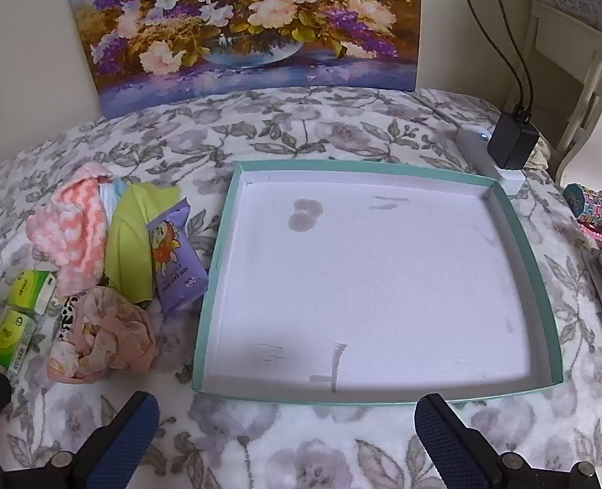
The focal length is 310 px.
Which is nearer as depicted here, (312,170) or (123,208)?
(123,208)

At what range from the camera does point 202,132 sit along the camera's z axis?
396 millimetres

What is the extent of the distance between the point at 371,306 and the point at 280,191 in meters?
0.156

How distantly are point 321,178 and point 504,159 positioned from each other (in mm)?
232

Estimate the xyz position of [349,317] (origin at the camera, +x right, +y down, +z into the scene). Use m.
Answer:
(0.039, 0.057, 0.238)

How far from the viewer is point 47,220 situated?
0.785 ft

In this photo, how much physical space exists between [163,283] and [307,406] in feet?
0.513

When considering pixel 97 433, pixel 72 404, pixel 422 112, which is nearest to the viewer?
pixel 97 433

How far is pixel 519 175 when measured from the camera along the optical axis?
323mm

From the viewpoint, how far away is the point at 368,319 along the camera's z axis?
237 millimetres

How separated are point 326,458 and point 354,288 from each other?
137 millimetres

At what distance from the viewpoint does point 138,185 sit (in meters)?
0.294

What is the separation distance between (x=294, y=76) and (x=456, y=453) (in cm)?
55.8

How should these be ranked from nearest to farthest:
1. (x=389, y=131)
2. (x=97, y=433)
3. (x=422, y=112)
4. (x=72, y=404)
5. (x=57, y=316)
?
(x=97, y=433)
(x=72, y=404)
(x=57, y=316)
(x=389, y=131)
(x=422, y=112)

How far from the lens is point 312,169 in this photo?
322mm

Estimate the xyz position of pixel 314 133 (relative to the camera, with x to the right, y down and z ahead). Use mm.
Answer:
(19, -150, 398)

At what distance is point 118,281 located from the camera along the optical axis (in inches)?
8.58

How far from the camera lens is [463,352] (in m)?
0.216

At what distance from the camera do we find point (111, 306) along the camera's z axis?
0.202 meters

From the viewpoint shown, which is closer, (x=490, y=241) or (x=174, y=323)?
(x=174, y=323)

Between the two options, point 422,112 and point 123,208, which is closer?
point 123,208

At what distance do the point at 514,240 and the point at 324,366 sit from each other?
0.239 meters

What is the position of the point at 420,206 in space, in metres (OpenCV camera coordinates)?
(0.127, -0.044, 0.313)
